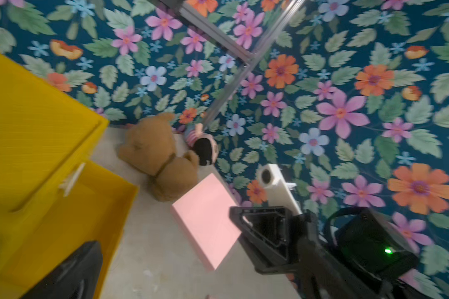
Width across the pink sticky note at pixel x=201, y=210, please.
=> 5.6cm
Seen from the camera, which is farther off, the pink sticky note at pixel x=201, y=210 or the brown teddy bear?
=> the brown teddy bear
